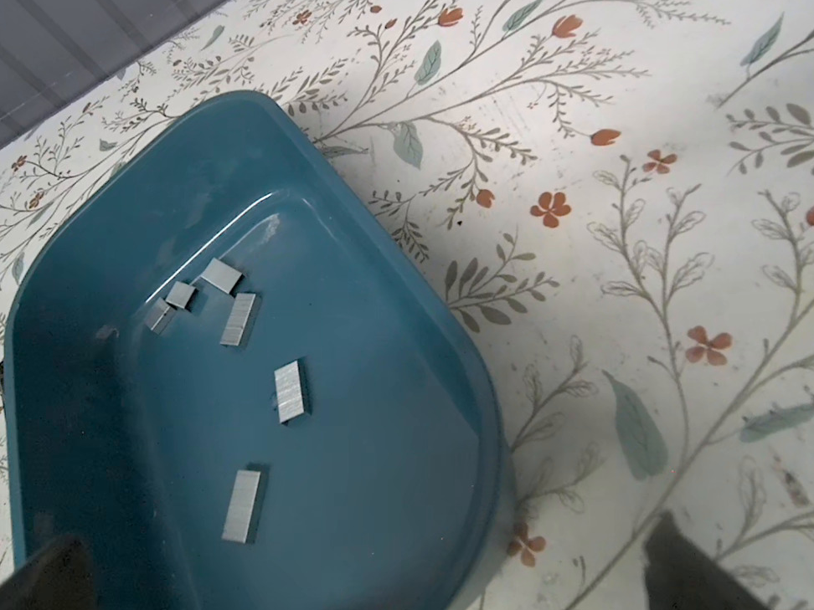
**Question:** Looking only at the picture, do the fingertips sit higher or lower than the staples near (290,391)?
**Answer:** The fingertips are lower in the picture.

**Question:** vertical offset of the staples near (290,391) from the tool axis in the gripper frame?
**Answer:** Shift 77 mm down.

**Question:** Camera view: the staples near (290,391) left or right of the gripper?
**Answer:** The staples near (290,391)? left.

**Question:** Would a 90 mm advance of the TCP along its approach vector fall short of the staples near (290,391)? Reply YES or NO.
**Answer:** YES

